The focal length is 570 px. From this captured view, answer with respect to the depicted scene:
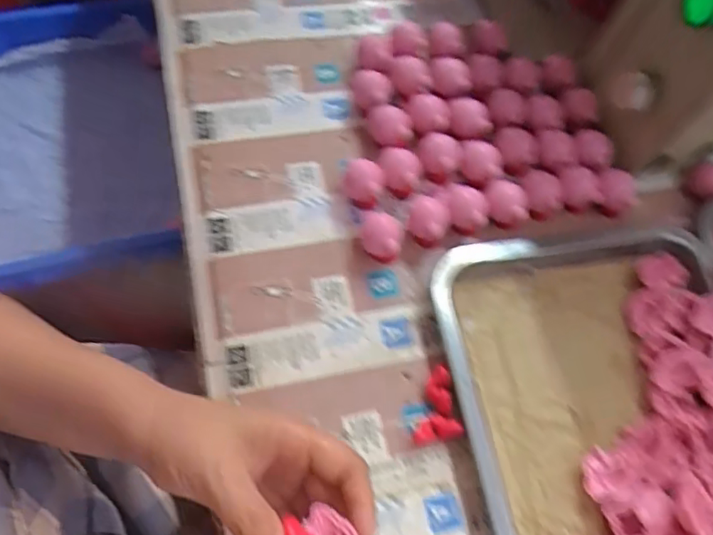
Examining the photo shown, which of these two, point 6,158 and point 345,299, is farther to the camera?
point 6,158

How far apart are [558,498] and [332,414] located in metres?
0.149

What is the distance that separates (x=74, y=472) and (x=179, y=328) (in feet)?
0.891

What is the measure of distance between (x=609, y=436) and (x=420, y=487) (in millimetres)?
129

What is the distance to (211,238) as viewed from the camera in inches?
16.00

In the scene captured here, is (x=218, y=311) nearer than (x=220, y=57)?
Yes

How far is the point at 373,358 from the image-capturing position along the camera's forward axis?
0.377m

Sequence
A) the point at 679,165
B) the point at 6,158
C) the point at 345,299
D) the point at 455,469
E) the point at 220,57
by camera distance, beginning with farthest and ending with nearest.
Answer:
1. the point at 6,158
2. the point at 220,57
3. the point at 679,165
4. the point at 345,299
5. the point at 455,469

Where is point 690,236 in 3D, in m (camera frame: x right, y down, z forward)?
(0.248, -0.023, 0.422)

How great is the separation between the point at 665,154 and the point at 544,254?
0.120 m

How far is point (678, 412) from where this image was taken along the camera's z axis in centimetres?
35.9

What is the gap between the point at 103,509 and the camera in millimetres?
374

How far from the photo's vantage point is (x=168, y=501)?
15.18 inches

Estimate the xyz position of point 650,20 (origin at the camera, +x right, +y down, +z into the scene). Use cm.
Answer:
(20.1, -16.9, 38.8)

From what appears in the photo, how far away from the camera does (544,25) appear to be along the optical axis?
51.0 centimetres

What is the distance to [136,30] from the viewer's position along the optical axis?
805 millimetres

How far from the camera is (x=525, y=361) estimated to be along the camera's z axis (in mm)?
384

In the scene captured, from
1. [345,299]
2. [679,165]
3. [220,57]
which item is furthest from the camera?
[220,57]

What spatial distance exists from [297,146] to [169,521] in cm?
28.1

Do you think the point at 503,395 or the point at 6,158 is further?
the point at 6,158

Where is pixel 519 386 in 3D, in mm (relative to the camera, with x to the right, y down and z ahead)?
(108, 79, 376)

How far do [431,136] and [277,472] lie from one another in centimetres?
26.1

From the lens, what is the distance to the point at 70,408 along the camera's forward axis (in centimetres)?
29.9
